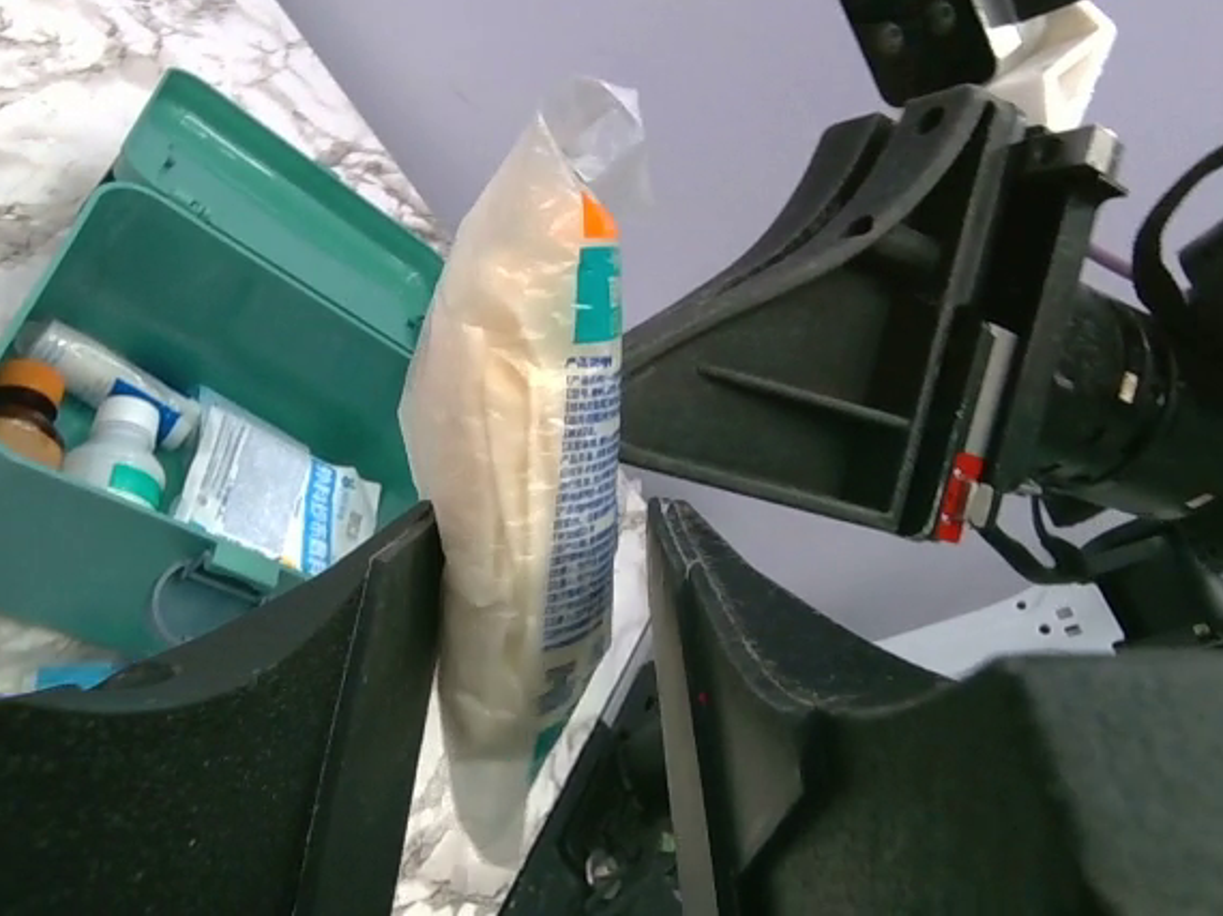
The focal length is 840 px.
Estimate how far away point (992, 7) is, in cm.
20.9
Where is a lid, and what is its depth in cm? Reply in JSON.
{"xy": [196, 149], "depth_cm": 49.0}
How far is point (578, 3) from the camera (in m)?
0.730
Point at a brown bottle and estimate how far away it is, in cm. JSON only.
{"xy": [18, 410], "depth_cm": 36.7}
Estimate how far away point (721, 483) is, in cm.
17.9
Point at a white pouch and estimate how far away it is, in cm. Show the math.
Pixel: (516, 378)
Edges: (411, 461), (616, 477)
Span in the image = √((616 - 411)² + (477 - 461)²) = 206 px
Physical span ≈ 3.1 cm
Depth = focal length × physical span / span in the image = 840 × 3.1 / 206 = 12.6 cm
